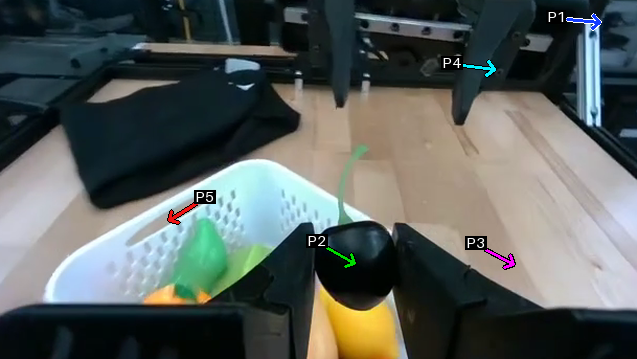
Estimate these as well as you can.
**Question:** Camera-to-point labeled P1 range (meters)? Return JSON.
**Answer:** {"estimate_m": 0.487}

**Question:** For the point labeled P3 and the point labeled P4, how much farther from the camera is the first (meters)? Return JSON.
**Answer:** {"estimate_m": 0.075}

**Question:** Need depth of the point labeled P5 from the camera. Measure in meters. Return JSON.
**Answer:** {"estimate_m": 0.219}

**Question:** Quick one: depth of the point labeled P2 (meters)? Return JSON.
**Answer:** {"estimate_m": 0.083}

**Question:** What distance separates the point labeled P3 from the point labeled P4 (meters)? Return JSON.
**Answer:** {"estimate_m": 0.170}

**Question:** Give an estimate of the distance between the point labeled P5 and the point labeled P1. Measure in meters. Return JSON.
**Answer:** {"estimate_m": 0.629}

